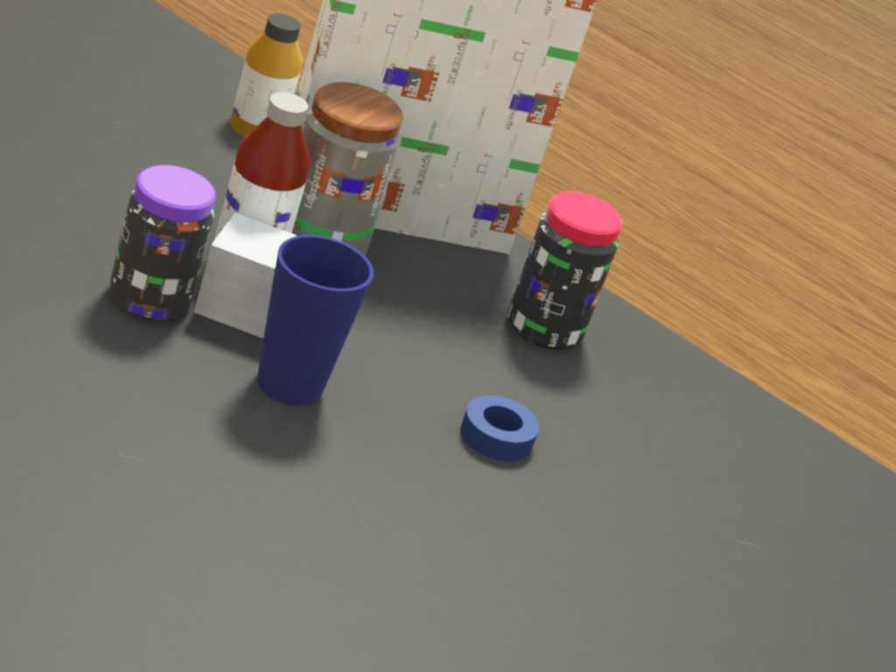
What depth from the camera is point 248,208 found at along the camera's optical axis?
1767 mm

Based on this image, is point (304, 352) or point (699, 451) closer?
point (304, 352)

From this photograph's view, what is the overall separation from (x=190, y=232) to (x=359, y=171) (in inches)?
6.78

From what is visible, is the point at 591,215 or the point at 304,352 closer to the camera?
the point at 304,352

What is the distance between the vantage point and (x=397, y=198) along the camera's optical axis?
1.924 metres

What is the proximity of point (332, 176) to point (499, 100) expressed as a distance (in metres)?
0.172

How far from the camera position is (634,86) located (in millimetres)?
4271

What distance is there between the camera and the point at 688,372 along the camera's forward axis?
1.888m

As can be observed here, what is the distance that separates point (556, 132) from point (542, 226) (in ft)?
7.294

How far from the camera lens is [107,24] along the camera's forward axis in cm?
211.5

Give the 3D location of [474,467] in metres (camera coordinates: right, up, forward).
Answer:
(0.020, -0.099, 1.689)

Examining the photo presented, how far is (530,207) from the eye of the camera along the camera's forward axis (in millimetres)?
3761

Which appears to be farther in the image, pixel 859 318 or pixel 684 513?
pixel 859 318

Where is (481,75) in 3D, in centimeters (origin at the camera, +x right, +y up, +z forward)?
(2.8, 21.6, 186.4)

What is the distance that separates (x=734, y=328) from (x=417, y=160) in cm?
178.5

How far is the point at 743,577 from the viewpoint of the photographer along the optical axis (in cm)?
166.8

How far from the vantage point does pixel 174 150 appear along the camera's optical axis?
195.4cm
